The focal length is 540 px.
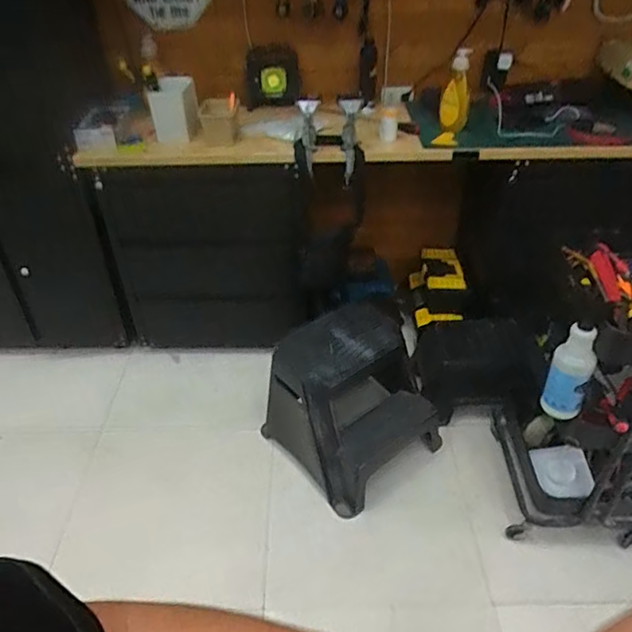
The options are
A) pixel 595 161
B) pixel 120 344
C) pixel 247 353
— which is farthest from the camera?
pixel 120 344

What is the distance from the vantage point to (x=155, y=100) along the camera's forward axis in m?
1.741

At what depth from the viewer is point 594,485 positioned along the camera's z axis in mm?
1437

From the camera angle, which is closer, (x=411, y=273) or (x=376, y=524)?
(x=376, y=524)

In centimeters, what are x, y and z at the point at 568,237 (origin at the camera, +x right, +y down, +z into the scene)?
(85.0, -26.4, 181.2)

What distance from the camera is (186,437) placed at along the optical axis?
2092 mm

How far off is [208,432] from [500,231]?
1.324 m

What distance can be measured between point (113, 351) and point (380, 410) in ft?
4.059

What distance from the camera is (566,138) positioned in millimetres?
1690

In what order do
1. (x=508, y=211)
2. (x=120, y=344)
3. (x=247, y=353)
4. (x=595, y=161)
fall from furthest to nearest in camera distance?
(x=120, y=344) → (x=247, y=353) → (x=508, y=211) → (x=595, y=161)

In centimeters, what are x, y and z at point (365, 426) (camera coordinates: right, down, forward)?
(15.2, 33.7, 164.8)

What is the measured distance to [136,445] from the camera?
2084mm

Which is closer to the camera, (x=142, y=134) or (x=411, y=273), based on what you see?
(x=142, y=134)

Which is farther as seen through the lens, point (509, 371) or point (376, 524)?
point (509, 371)

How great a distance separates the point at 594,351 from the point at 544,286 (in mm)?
640

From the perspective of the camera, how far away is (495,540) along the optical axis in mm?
1573

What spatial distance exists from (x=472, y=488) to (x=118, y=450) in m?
1.321

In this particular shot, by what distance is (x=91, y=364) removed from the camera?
7.458 feet

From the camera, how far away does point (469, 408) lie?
75.01 inches

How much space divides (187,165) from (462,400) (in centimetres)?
123.3

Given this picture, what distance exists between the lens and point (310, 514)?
1.734 meters

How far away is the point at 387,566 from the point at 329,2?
1715 millimetres

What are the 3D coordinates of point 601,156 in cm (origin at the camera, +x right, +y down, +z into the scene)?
(85.0, -47.5, 160.4)
